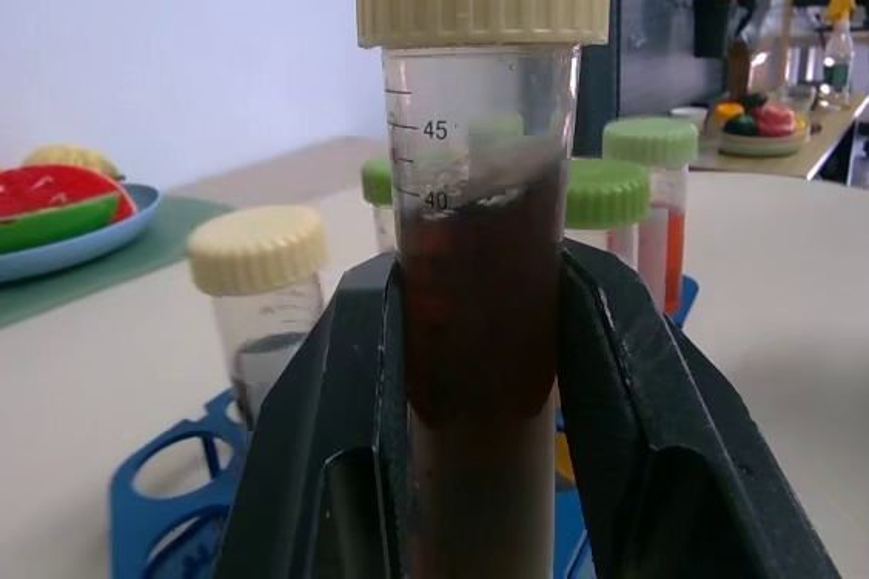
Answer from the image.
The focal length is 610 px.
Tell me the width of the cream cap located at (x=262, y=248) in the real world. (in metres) 0.034
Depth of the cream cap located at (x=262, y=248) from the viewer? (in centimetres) 15.1
